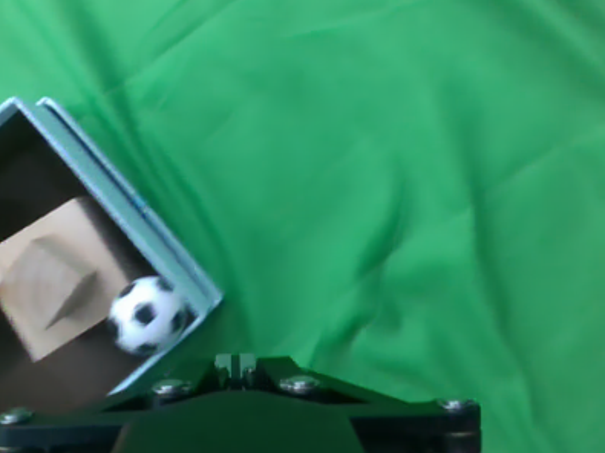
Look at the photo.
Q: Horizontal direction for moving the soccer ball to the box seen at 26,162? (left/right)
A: Left
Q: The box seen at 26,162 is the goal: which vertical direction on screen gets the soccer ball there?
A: Up
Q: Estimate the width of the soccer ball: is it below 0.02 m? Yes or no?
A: No
